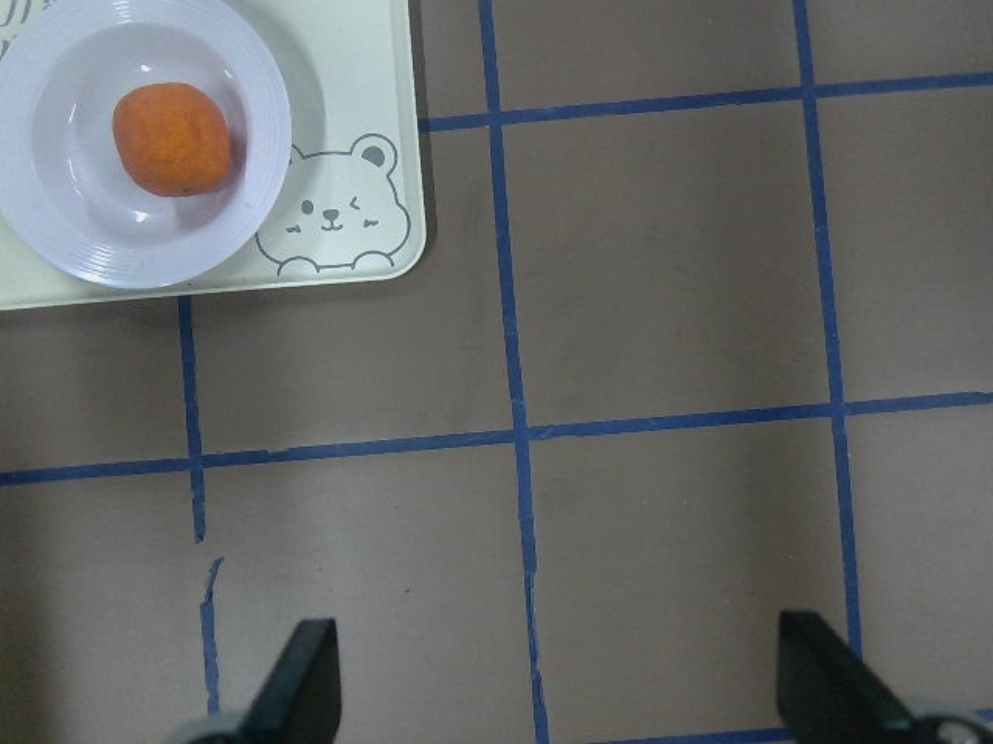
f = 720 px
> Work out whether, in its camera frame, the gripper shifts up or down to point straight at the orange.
Up.
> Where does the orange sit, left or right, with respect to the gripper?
Left.
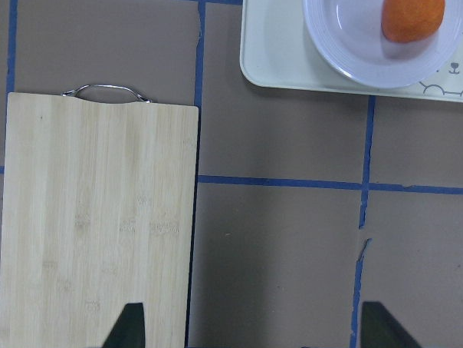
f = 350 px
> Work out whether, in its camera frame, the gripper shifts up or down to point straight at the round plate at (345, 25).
Up.
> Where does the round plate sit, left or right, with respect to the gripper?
Right.
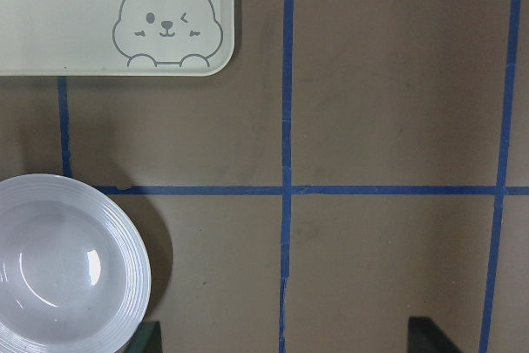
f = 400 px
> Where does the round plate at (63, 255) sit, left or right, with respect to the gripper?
Left.
